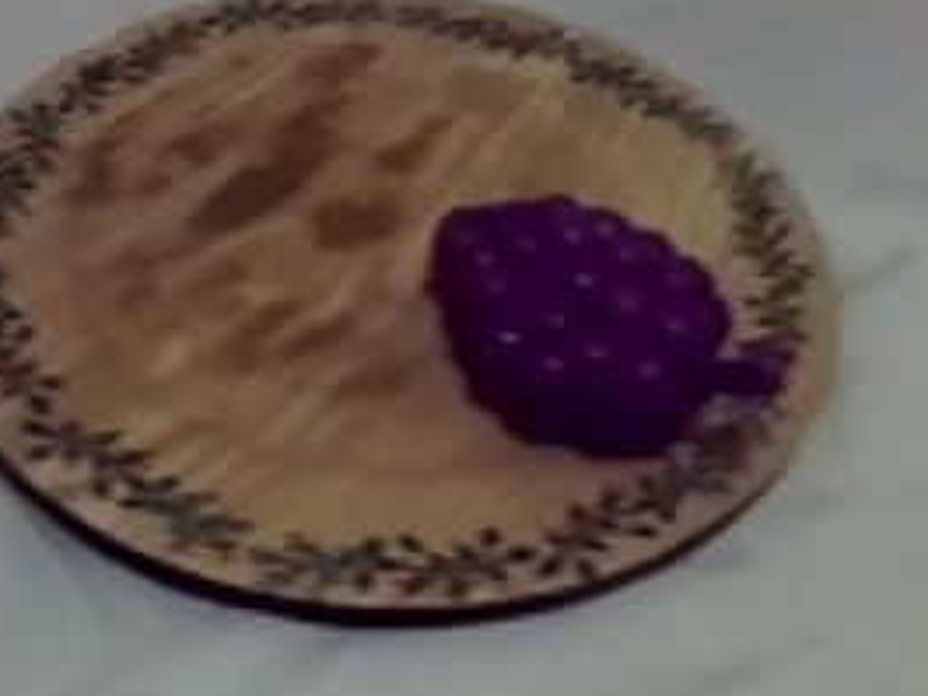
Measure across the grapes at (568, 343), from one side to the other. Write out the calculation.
Physical size ≈ 7.1 cm
Edge pixels: (493, 413), (673, 248)
Size in the image = sqrt((673 - 493)^2 + (413 - 248)^2) = 244 px
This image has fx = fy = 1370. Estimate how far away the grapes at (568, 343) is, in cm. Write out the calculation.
Distance from the camera = focal length * physical size / size in the image = 1370 * 7.1 / 244 = 39.9 cm
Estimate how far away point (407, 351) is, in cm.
41.1
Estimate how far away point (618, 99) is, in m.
0.510
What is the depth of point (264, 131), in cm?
46.1
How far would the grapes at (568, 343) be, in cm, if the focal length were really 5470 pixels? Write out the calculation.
Distance from the camera = focal length * physical size / size in the image = 5470 * 7.1 / 244 = 159.2 cm
